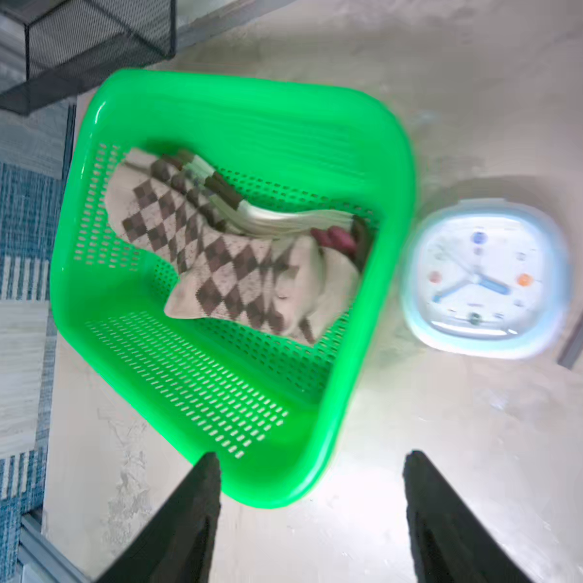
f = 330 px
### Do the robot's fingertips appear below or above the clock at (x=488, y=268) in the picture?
Below.

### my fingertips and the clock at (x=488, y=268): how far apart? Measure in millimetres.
182 mm.

